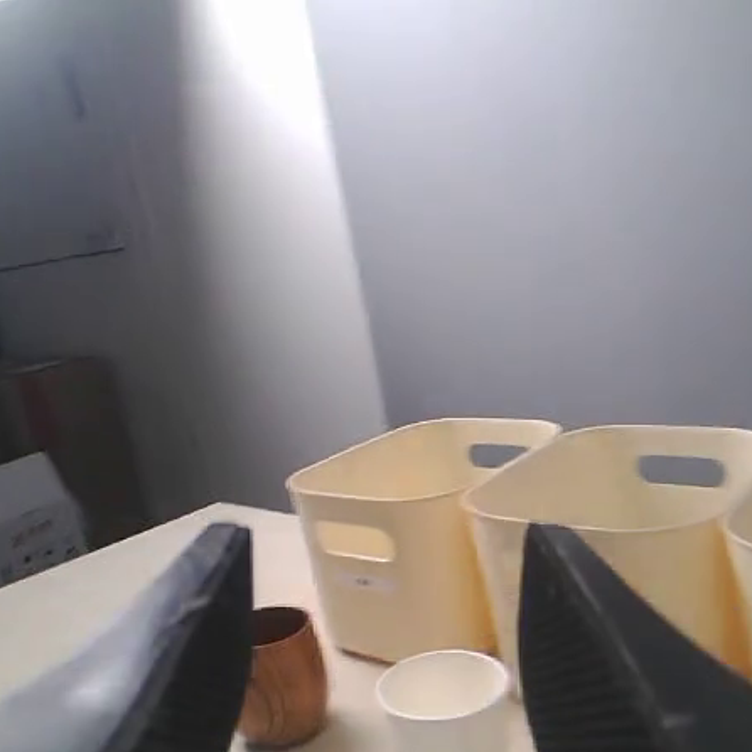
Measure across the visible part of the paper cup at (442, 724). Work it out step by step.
Real size ≈ 6.3 cm
Edge pixels: (392, 724), (508, 724)
Size in the image = 508 - 392 = 116 px
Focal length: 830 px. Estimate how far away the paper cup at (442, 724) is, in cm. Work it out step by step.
Distance from the camera = focal length × real size / size in the image = 830 × 6.3 / 116 = 45.1 cm
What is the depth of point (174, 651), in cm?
8.2
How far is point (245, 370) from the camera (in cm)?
172.1
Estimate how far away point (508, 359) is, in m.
1.194
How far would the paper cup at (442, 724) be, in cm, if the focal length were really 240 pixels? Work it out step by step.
Distance from the camera = focal length × real size / size in the image = 240 × 6.3 / 116 = 13.0 cm
